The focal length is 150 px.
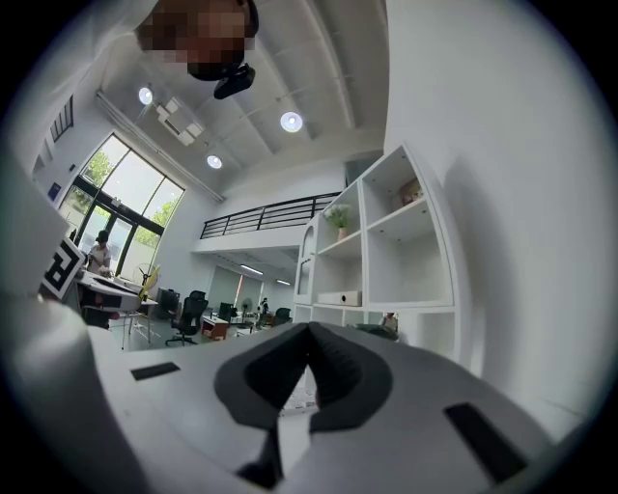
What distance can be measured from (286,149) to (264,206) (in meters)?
2.546

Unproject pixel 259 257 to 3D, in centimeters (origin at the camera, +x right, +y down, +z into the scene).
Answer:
(-166.2, 31.0, 460.1)

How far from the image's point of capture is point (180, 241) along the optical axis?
4063 mm

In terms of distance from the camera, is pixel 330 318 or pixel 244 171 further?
pixel 244 171

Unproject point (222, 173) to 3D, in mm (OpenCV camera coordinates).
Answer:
(-3788, -3230, 5347)

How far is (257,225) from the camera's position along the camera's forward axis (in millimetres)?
3789

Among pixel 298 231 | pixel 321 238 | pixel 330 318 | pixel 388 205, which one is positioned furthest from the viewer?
pixel 298 231

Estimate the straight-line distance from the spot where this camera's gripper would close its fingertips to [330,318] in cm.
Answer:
83.4

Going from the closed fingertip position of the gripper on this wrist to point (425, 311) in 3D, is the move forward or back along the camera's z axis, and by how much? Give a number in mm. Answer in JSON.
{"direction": "forward", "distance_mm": 186}

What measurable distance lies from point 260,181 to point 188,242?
336.6 centimetres

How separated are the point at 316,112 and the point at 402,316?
213.03 inches

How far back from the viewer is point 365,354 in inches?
2.41

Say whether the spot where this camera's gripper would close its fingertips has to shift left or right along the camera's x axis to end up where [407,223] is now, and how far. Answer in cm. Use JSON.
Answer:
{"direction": "right", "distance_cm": 37.7}

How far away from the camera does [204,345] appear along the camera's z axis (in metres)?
0.060

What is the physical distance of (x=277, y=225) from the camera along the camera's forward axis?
352.9 cm

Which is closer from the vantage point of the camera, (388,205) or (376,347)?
(376,347)

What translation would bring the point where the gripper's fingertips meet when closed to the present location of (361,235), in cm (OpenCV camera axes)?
(22.6, -10.3, 49.2)

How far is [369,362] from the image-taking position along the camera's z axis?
5.5 cm

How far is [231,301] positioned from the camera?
19.258 ft

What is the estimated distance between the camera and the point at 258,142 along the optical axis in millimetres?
4207

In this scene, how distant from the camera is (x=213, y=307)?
5080 millimetres

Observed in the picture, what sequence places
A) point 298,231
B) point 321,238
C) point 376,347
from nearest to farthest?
point 376,347 < point 321,238 < point 298,231

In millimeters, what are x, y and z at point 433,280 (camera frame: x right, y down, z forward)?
(491, 131, 474)

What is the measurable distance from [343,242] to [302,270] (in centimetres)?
47.5

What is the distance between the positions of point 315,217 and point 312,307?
2.081 ft

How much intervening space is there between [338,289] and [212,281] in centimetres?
605.8

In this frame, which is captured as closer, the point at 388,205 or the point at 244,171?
the point at 388,205
